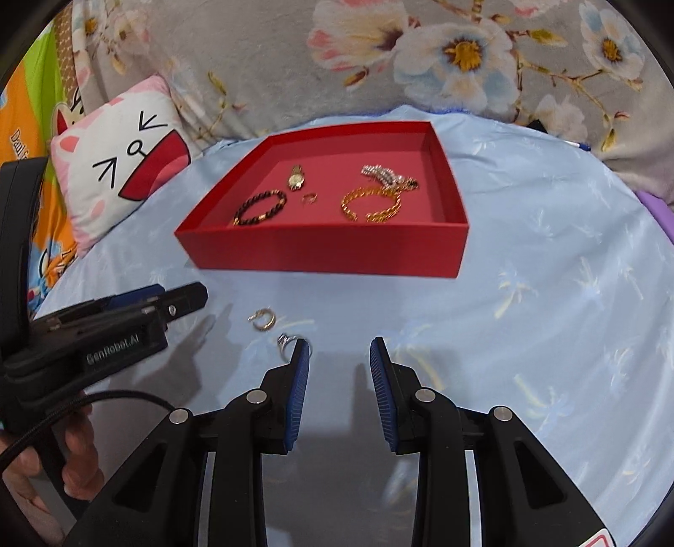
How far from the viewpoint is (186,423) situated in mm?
59

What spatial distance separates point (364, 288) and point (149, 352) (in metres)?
0.144

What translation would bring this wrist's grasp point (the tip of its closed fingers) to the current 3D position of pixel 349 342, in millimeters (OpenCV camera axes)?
(6, 1, 33)

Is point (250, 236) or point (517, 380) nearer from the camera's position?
point (517, 380)

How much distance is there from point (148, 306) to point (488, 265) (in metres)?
0.225

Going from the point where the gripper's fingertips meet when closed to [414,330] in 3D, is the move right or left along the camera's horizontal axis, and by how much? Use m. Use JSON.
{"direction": "right", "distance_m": 0.047}

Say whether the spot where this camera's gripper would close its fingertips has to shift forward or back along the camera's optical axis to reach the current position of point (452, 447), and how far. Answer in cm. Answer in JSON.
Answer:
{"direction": "back", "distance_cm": 7.7}

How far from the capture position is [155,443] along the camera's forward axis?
49mm

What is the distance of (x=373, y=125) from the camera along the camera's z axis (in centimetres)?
31.1

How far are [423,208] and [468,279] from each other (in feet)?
0.311

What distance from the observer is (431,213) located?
23.4 cm

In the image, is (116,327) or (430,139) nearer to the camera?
(116,327)

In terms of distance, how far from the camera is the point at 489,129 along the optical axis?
1.023 feet

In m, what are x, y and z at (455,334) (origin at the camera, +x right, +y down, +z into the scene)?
(0.074, 0.033, 0.152)

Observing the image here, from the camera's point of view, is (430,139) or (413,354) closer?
(413,354)

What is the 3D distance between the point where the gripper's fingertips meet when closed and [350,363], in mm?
27

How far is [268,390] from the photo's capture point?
83 millimetres

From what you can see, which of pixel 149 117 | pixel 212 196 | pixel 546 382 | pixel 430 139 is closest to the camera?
pixel 546 382

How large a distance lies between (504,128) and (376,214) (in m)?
0.320

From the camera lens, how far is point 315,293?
193mm

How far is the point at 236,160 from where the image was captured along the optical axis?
0.404m

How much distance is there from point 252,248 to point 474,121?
38.8 centimetres

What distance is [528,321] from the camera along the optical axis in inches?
5.70

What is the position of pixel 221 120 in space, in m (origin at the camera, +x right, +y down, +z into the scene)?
(-0.271, -0.377, 0.475)

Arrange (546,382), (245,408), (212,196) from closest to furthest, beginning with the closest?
(245,408), (546,382), (212,196)

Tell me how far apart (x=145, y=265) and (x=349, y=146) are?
0.325 meters

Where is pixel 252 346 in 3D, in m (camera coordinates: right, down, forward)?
(-0.059, 0.044, 0.169)
